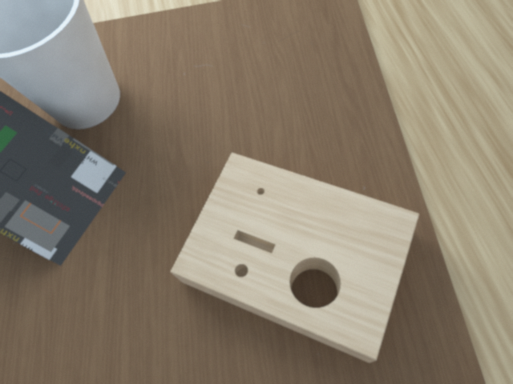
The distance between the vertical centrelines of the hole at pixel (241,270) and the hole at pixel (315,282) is 4.2 cm.
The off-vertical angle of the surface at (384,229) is 90 degrees.
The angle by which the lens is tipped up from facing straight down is 26 degrees.
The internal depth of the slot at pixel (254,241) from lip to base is 0.8 cm.
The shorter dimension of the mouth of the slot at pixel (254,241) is 0.6 cm.
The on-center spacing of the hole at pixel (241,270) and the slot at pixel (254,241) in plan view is 1.9 cm.
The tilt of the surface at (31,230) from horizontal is 36 degrees.
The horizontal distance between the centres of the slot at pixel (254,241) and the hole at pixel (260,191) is 3.3 cm.
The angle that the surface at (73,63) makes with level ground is 82 degrees.
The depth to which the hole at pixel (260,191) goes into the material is 0.5 cm.
